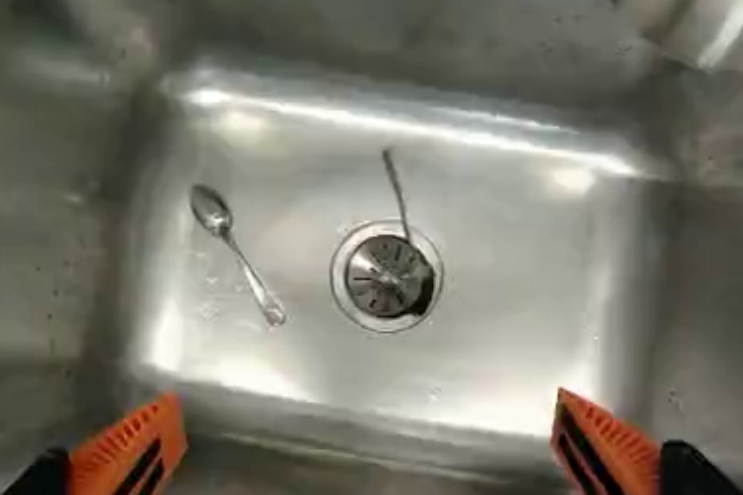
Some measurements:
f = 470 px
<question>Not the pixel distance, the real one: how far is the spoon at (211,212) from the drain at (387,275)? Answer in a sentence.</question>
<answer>distance from the spoon at (211,212) to the drain at (387,275) is roughly 18.7 centimetres</answer>
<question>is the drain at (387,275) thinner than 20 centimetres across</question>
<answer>Yes.</answer>
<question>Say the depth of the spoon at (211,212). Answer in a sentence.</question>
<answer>Judging by eye, the spoon at (211,212) is 47.1 centimetres from the camera.</answer>
